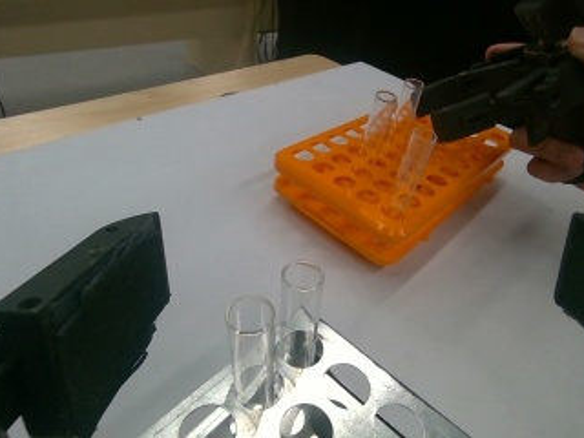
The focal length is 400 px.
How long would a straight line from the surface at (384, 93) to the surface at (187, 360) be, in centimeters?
Approximately 21.0 cm
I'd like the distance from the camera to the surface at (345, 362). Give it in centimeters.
Approximately 15.7 cm
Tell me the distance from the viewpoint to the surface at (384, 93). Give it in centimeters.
Approximately 26.7 cm
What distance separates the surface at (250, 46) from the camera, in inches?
Approximately 72.6 in
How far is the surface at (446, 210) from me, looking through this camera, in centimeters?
Approximately 31.4 cm
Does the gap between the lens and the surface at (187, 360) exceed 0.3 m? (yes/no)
No
